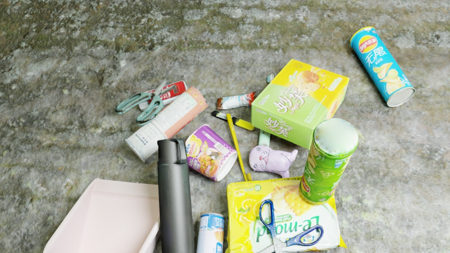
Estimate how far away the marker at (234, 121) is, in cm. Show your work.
Edges: (211, 112), (254, 128)
Physical span parallel to the image plane ≈ 11.5 cm
Span in pixels = √((254 − 211)² + (128 − 112)²) = 46 px
Focal length ≈ 380 px
Distance from the camera = focal length × physical span ÷ span in pixels = 380 × 11.5 ÷ 46 = 95.0 cm
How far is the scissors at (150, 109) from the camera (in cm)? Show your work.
Edges: (121, 114), (173, 85)
Physical span parallel to the image plane ≈ 15.1 cm
Span in pixels = √((173 − 121)² + (114 − 85)²) = 60 px
Distance from the camera = focal length × physical span ÷ span in pixels = 380 × 15.1 ÷ 60 = 95.6 cm
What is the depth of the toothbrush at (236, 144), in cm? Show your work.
Edges: (226, 113), (248, 181)
Physical span parallel to the image plane ≈ 16.9 cm
Span in pixels = √((248 − 226)² + (181 − 113)²) = 71 px
Distance from the camera = focal length × physical span ÷ span in pixels = 380 × 16.9 ÷ 71 = 90.5 cm
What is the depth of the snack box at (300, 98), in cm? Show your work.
Edges: (264, 87), (333, 116)
Physical span parallel to the image plane ≈ 17.4 cm
Span in pixels = √((333 − 264)² + (116 − 87)²) = 75 px
Distance from the camera = focal length × physical span ÷ span in pixels = 380 × 17.4 ÷ 75 = 88.2 cm
